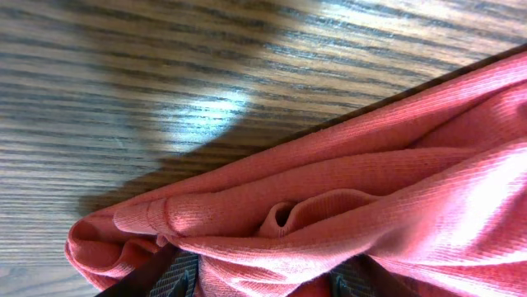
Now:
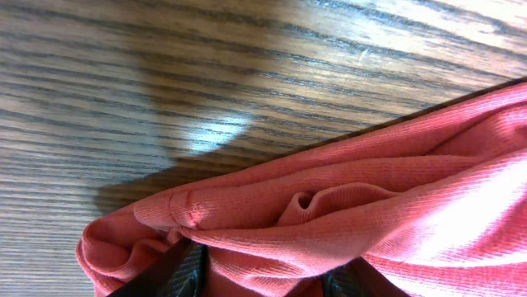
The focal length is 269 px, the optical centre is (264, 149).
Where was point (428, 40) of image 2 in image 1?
out of view
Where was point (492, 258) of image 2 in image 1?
moved
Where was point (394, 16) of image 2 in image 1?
out of view
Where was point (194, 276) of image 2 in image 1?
on the gripper
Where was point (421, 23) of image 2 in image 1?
out of view
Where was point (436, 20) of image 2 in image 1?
out of view
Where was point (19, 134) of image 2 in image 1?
out of view
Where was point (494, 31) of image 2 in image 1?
out of view
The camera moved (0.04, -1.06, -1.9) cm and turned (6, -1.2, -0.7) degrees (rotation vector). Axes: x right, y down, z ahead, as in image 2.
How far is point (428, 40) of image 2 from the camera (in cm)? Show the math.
In image 1: out of view, so can't triangulate
Estimated depth ≈ 6.4 cm
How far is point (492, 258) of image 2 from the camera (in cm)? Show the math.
In image 1: it moved, so can't triangulate
Estimated depth ≈ 7.6 cm
